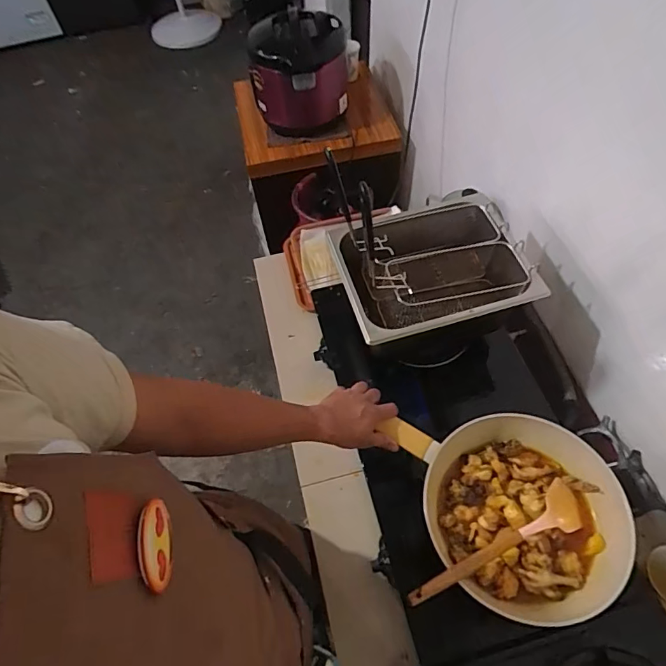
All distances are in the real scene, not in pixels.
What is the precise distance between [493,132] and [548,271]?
0.62 metres

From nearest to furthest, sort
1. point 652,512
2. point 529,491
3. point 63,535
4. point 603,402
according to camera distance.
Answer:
point 63,535, point 529,491, point 652,512, point 603,402

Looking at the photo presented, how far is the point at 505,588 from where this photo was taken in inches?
25.65

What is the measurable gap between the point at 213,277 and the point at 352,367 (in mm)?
1236

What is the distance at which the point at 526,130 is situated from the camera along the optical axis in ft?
4.40

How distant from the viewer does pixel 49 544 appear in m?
0.23

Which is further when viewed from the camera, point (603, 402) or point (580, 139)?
point (580, 139)

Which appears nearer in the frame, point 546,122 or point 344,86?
point 546,122

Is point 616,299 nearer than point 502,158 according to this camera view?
Yes

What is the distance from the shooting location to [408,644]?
0.76m

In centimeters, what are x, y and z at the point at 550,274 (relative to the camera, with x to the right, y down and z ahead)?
(45.6, -12.2, 97.7)

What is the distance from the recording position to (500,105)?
1.33 m

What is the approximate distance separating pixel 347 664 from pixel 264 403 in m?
0.49

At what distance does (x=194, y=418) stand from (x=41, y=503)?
0.894 ft

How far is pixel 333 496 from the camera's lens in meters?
0.89

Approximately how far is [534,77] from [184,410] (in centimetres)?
130.1

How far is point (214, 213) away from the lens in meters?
2.17

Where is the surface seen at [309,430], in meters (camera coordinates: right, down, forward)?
(-0.033, 0.133, 0.635)

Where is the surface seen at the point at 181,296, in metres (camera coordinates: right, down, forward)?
(-0.648, -0.156, 1.985)

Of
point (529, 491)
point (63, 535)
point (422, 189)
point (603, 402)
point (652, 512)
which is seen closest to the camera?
point (63, 535)

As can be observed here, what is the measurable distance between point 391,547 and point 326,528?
12.6 centimetres

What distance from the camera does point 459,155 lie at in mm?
1470

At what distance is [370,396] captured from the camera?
744 millimetres
